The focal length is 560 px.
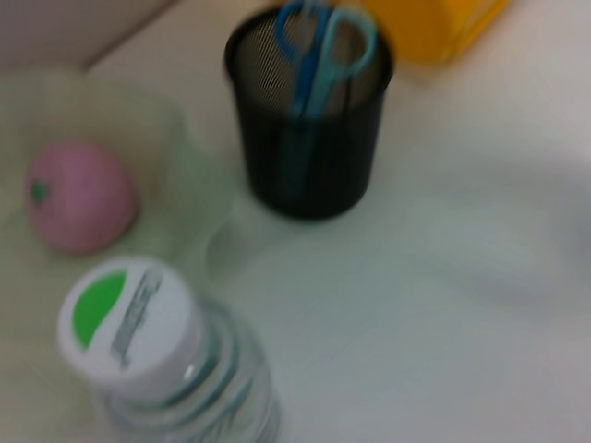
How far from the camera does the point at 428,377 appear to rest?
0.300 metres

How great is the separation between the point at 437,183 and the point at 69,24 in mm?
266

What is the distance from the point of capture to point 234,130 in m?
0.386

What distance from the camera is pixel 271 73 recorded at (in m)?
0.322

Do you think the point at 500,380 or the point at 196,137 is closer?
the point at 500,380

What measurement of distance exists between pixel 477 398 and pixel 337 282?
95 mm

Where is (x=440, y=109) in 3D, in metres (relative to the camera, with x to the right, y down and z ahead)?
(0.105, -0.080, 0.392)

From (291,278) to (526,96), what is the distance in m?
0.214

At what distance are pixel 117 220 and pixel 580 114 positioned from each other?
1.020 feet

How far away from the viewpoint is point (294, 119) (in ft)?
0.847

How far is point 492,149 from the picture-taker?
374mm

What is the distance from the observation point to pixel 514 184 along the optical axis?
359mm

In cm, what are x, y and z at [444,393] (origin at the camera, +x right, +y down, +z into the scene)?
(8.1, 8.9, 29.6)

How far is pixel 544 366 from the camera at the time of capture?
0.301 metres

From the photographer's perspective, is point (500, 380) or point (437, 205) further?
point (437, 205)

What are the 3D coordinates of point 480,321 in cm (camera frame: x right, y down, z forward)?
(10.6, 5.4, 31.4)

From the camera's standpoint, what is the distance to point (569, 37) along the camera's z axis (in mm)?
424

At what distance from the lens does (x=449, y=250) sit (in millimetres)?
336
